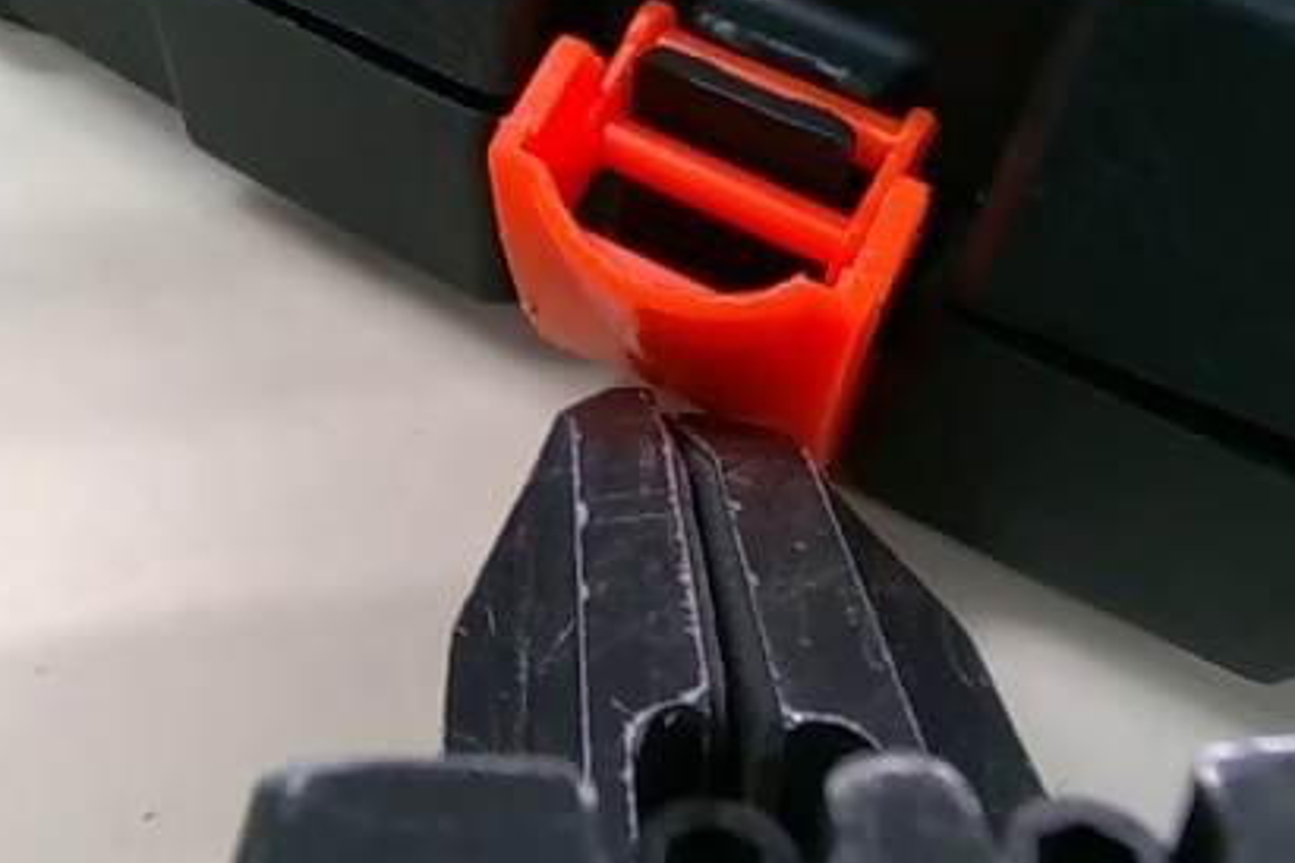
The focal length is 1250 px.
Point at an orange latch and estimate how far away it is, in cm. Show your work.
Location: (710, 218)
Edge pixels: (497, 131), (891, 292)
Apparent size = √((891 − 497)² + (292 − 131)²) = 426 px
Physical size ≈ 2.8 cm
Depth = focal length × physical size ÷ apparent size = 1250 × 2.8 ÷ 426 = 8.2 cm
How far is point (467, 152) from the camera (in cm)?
10.1
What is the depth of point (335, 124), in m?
0.109
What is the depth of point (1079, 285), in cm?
8.0
